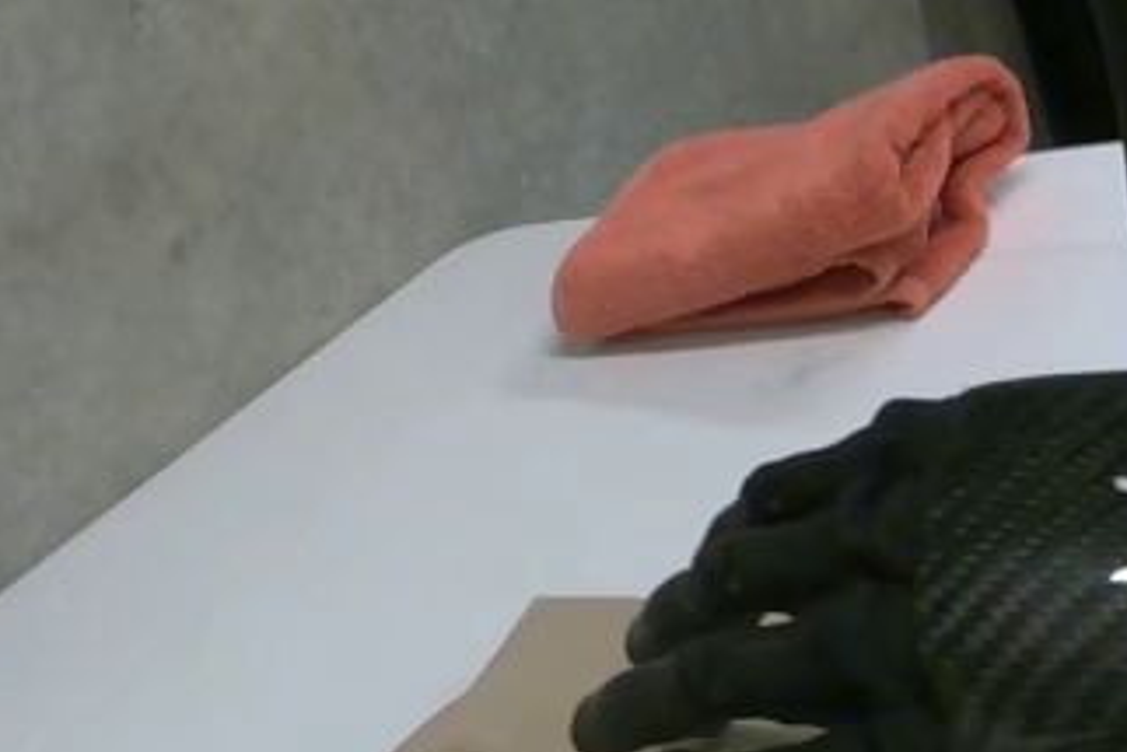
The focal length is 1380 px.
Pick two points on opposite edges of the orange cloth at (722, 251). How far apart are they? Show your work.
Real size ~ 24.3 cm
Edges: (554, 304), (1019, 159)
Size in pixels = sqrt((1019 - 554)**2 + (304 - 159)**2) = 487 px
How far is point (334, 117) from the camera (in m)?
0.939
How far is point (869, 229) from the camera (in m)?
0.595
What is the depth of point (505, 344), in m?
0.781
